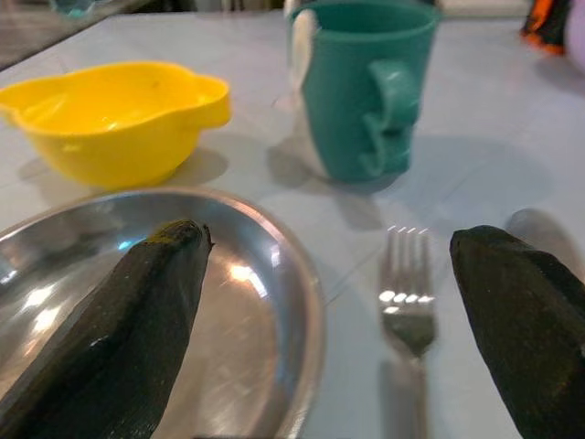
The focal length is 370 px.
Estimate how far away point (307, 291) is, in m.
0.14
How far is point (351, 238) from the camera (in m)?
0.21
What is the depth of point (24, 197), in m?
0.23
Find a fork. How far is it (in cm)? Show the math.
Position in the image: (409, 312)
Edges: (386, 333), (434, 331)
Size in pixels = sqrt((434 - 386)**2 + (333 - 331)**2) = 48 px
Real size ~ 2.0 cm
Depth = focal length * real size / size in pixels = 370 * 2.0 / 48 = 15.4 cm
